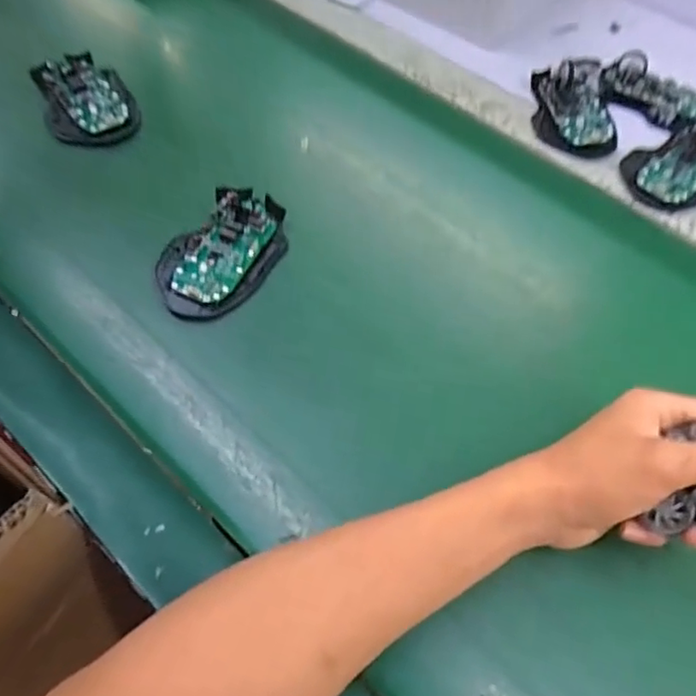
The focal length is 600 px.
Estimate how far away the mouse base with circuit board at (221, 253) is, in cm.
43.7
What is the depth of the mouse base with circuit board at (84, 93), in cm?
52.7
